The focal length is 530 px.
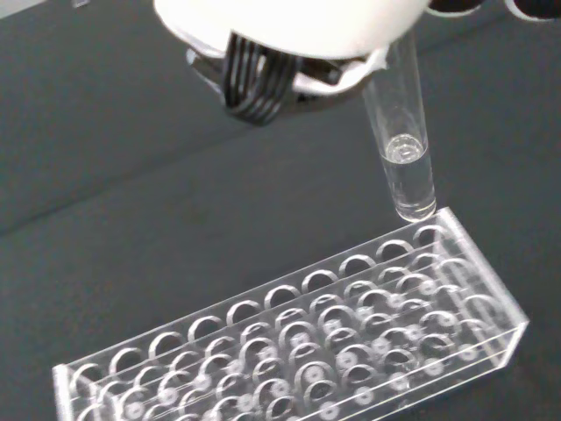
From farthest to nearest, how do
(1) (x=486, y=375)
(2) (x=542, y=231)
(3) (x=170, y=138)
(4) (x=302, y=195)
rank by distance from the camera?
(3) (x=170, y=138) → (4) (x=302, y=195) → (2) (x=542, y=231) → (1) (x=486, y=375)

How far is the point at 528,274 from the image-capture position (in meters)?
0.367

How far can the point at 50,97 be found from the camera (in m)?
0.552

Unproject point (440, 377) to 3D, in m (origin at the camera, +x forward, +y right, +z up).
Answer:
(0.336, 0.098, -0.104)

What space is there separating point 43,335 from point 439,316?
289mm

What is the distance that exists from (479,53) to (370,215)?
0.194 meters

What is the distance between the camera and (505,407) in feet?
1.066

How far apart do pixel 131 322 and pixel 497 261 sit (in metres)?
0.267

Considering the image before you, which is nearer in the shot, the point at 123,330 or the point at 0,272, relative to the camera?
the point at 123,330

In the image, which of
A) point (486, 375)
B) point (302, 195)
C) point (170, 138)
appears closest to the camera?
point (486, 375)

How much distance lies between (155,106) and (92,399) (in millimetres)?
291

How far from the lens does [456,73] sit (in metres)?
0.477

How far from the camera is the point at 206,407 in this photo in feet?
1.148

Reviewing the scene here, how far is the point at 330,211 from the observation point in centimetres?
42.1

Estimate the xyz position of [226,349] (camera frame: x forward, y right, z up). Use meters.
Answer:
(0.356, -0.037, -0.092)

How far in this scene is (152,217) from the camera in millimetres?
448

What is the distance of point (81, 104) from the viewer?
539 mm

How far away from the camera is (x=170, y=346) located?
0.371 metres

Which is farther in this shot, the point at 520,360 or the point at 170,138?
the point at 170,138

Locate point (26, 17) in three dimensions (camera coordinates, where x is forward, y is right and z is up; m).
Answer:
(0.639, -0.303, 0.229)

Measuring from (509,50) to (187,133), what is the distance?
0.979 feet

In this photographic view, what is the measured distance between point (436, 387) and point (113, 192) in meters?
0.305
